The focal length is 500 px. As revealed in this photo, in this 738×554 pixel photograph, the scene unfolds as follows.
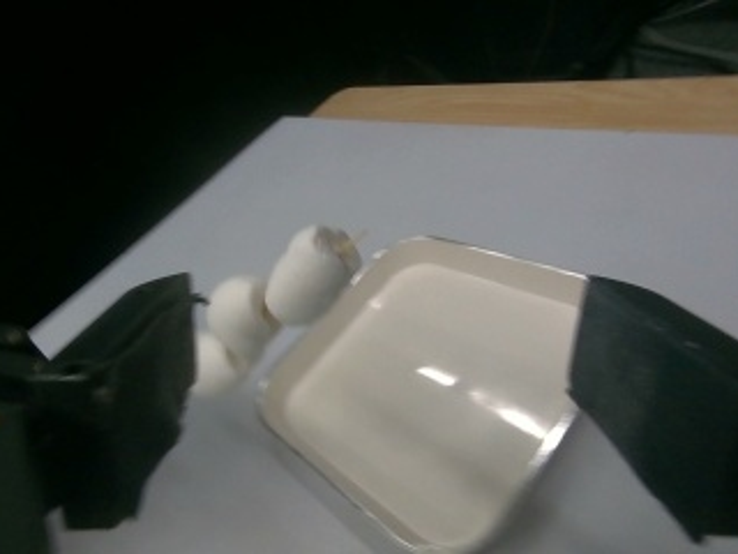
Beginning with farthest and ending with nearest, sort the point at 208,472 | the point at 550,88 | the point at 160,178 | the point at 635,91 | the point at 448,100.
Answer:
the point at 160,178 → the point at 448,100 → the point at 550,88 → the point at 635,91 → the point at 208,472

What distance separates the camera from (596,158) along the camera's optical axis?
1.110 ft

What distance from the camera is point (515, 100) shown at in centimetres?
47.0

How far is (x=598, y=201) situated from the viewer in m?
0.310

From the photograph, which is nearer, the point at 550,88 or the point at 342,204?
the point at 342,204

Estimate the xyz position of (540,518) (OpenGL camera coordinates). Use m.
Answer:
(0.067, -0.094, -0.201)

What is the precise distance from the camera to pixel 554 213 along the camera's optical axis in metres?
0.317

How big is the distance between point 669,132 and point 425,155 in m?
0.173

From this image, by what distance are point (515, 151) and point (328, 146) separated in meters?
0.202

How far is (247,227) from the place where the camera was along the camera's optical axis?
0.456 meters

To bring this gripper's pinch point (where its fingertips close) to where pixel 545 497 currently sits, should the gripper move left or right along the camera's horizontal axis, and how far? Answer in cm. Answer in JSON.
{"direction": "right", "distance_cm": 6.9}

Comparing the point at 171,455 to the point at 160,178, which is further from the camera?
the point at 160,178

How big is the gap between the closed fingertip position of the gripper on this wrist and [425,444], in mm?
148

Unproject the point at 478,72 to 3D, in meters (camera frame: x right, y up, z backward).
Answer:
(0.311, 0.586, -1.458)

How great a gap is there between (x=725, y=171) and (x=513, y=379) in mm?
172

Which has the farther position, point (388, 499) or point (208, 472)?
point (208, 472)

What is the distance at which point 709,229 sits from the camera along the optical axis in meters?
0.266

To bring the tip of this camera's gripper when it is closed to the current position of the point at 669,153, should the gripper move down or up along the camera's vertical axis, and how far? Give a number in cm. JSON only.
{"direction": "up", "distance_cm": 8.1}

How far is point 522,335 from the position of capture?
26.1cm

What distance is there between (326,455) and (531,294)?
138 millimetres

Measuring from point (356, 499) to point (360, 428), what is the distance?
0.144 feet

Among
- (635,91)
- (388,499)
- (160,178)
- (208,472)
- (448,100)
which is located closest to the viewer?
(388,499)

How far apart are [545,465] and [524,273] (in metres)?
0.103

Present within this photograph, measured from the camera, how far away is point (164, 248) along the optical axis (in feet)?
1.633

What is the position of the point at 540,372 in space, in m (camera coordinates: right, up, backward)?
(0.080, -0.045, -0.242)

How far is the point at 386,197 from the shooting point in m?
0.403

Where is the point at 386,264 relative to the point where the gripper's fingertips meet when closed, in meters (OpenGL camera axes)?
(0.010, 0.015, -0.213)
